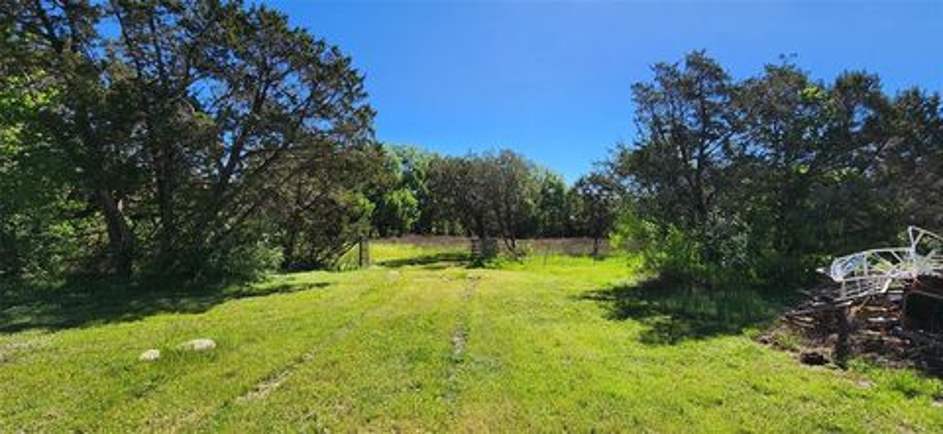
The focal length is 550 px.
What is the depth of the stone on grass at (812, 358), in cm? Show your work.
Edges: (799, 360), (828, 360)
True span ≈ 39.2 cm
Apparent span = 828 - 799 = 29 px
Depth = focal length * true span / apparent span = 550 * 39.2 / 29 = 743.4 cm
